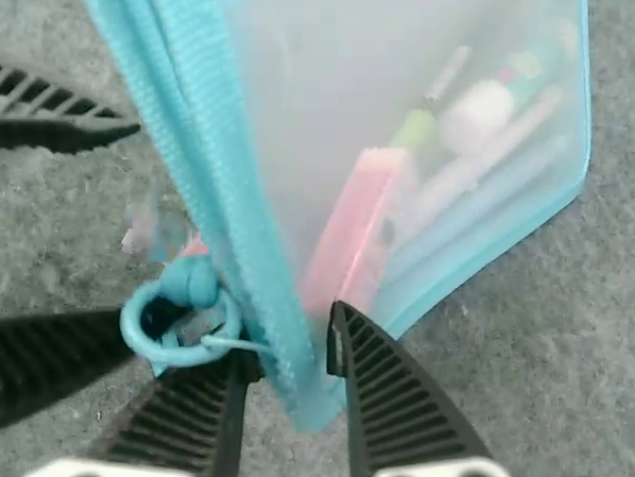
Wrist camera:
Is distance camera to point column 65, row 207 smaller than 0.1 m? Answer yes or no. No.
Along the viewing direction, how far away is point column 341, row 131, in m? The depth is 0.181 m.
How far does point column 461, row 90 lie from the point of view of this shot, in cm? 20.4 cm from the camera.
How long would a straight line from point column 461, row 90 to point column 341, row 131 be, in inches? Close to 2.4 in.
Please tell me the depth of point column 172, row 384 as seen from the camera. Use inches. That's 3.7 in.
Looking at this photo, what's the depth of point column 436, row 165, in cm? It's roughly 19.6 cm from the lens.
